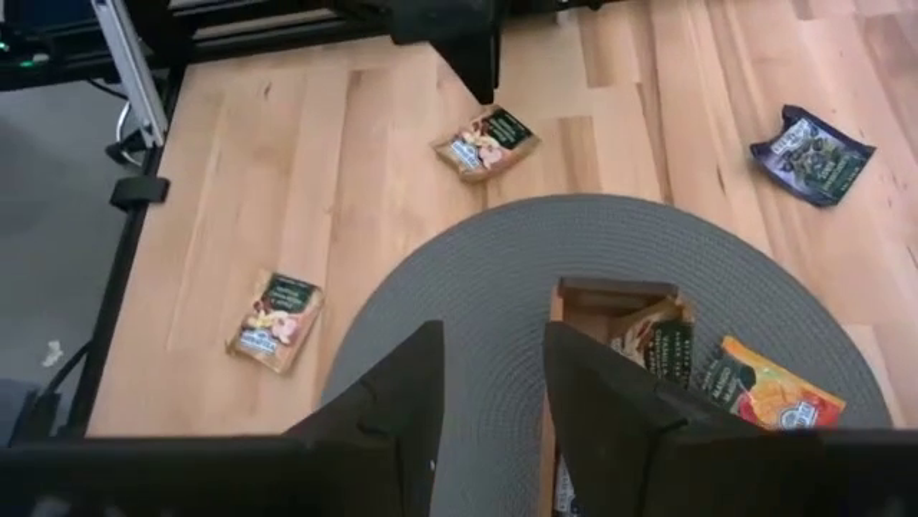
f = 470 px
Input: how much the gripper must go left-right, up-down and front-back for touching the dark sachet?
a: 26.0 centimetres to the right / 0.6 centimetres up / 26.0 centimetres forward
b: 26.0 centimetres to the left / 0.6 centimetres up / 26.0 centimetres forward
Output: a: 26.0 centimetres to the right / 0.6 centimetres up / 26.0 centimetres forward
